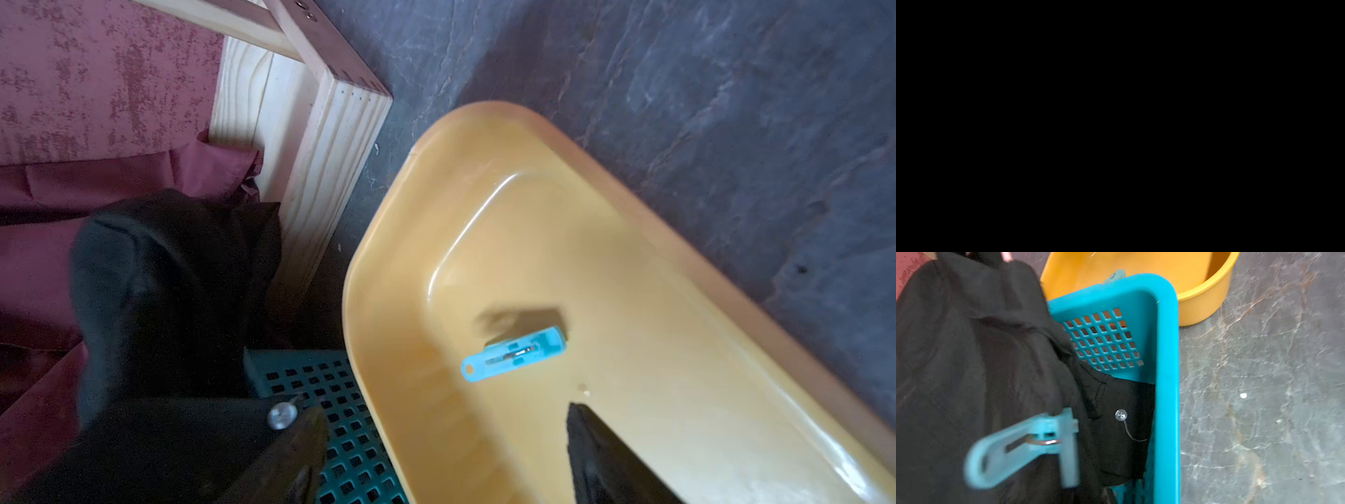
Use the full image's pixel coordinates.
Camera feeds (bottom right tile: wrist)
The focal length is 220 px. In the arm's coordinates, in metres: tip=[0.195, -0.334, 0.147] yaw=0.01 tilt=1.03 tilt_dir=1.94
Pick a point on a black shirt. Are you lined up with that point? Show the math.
Black shirt: pixel (935, 388)
Where the gripper would land, going straight down: (1164, 495)
Offset right in the picture ≈ -0.107 m
Offset up in the picture ≈ 0.064 m
Picture right, in the arm's axes = (cos(yaw), sin(yaw)) = (cos(0.01), sin(0.01)) = (1.000, 0.010)
Picture up, in the arm's axes = (-sin(yaw), cos(yaw)) = (-0.010, 1.000)
Move = offset right · picture right + offset up · picture up = -0.107 · (1.000, 0.010) + 0.064 · (-0.010, 1.000) = (-0.108, 0.063) m
Goal = tip + move = (0.195, -0.334) + (-0.108, 0.063) = (0.087, -0.271) m
Length of the move = √((-0.108)² + 0.063²) = 0.125 m
Lined up (within 0.02 m)? 0.125 ≥ 0.02, so no
